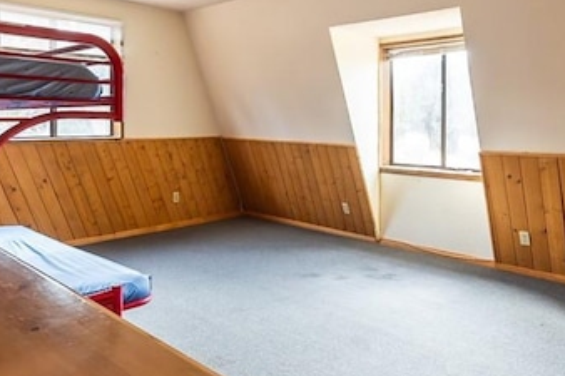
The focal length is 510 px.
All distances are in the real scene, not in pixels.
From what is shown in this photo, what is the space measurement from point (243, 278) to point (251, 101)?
202 centimetres

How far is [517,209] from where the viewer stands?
3.66 m

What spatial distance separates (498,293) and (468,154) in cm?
126

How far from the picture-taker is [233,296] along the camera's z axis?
341 centimetres

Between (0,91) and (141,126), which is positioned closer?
(0,91)

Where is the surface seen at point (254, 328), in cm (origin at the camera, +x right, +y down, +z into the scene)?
(-15, 76, 293)

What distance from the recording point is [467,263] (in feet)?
13.5

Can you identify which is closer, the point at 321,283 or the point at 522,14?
the point at 522,14

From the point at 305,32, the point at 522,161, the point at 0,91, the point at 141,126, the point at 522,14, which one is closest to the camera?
the point at 0,91

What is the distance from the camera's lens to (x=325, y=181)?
497 cm

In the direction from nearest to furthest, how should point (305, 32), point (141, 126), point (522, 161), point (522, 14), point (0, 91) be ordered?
point (0, 91) → point (522, 14) → point (522, 161) → point (305, 32) → point (141, 126)

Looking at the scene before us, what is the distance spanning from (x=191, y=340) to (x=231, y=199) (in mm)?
3254

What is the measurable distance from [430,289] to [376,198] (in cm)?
139

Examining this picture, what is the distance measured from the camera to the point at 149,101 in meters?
5.02

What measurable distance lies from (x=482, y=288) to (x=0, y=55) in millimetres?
3124

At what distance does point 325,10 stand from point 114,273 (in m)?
2.65

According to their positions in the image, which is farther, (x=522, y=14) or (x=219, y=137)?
(x=219, y=137)

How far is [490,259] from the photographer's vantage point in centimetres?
406

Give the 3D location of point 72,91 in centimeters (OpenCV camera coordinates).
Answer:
(-91, -43, 220)

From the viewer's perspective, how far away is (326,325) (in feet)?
9.69

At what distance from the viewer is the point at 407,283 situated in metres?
3.64

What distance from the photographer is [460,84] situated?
4.15m

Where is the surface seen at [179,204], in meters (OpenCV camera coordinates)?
(-1.07, 0.15, 5.42)
